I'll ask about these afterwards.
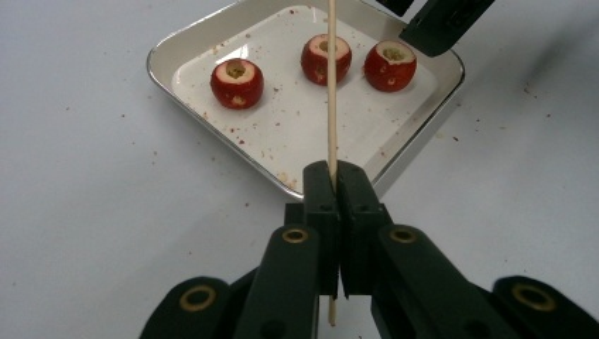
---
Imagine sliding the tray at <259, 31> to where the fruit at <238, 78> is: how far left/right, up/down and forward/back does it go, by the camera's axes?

0.2 inches to the left, 1.9 inches down and 2.0 inches back

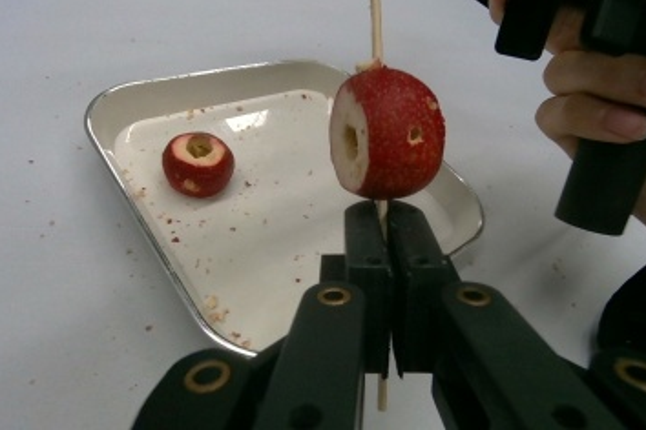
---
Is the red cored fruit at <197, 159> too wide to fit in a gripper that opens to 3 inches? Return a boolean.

False

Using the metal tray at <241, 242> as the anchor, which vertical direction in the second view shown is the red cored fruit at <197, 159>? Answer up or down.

Up

